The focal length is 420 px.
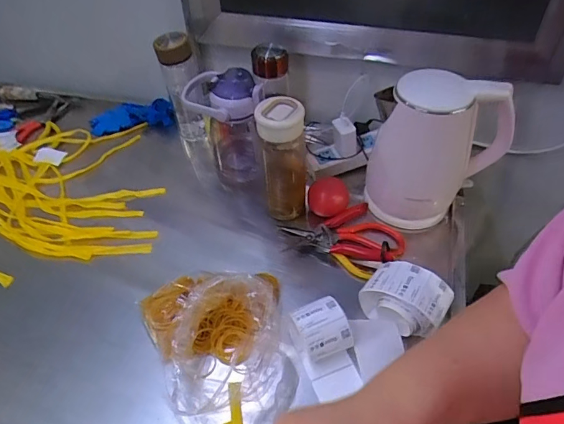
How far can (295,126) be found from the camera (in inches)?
23.82

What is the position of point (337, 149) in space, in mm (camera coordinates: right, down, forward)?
(106, -119, 806)

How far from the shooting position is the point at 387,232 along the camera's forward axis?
0.723 m

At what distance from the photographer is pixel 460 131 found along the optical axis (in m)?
0.621

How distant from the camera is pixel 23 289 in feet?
2.197

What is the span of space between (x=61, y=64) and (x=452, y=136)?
106.0 cm

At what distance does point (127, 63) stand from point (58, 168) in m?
0.359

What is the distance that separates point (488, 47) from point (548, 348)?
0.604m

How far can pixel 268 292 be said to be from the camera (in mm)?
521

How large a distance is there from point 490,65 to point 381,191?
11.83 inches

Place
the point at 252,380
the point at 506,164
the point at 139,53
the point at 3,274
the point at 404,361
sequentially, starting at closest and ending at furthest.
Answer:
the point at 404,361
the point at 252,380
the point at 3,274
the point at 506,164
the point at 139,53

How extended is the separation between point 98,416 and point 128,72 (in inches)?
34.06

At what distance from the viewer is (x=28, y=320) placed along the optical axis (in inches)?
24.85

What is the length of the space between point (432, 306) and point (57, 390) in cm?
50.7

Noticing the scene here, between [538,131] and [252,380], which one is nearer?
[252,380]

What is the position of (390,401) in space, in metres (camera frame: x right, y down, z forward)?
(0.074, 0.129, 0.287)

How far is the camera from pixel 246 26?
79.4 cm

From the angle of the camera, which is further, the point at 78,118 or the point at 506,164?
the point at 78,118

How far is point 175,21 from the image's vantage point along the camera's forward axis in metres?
0.888

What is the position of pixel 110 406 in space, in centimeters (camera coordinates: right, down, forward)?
(-22.0, 25.0, 54.0)

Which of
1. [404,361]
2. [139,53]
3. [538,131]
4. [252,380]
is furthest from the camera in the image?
[139,53]

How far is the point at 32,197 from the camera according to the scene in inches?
31.81

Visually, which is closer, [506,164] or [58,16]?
[506,164]
